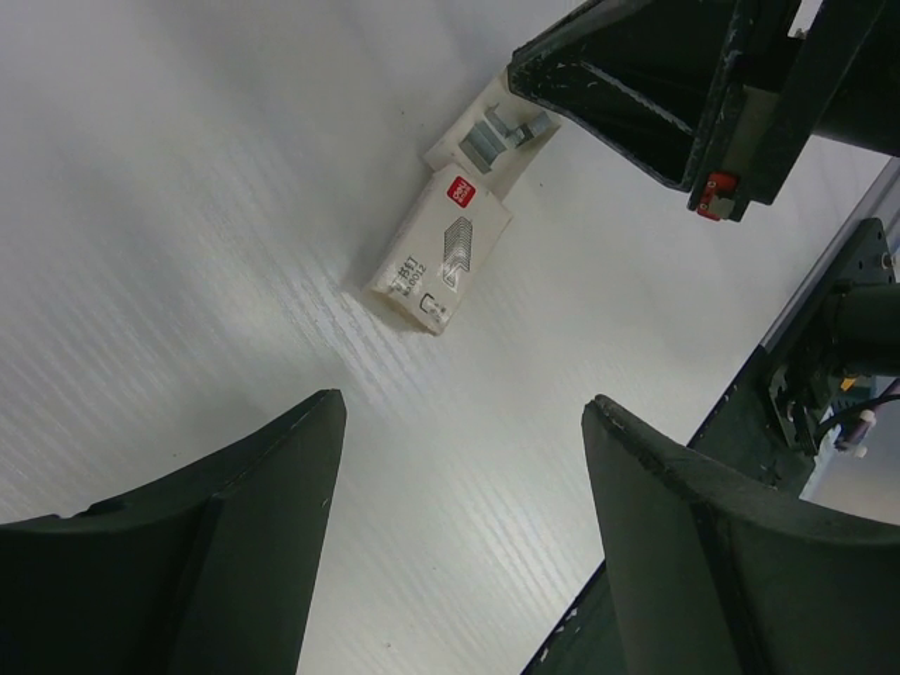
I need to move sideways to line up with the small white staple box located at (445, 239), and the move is 0.6cm left.
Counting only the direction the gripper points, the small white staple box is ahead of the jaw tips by 6.7cm.
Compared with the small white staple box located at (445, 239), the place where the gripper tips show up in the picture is lower.
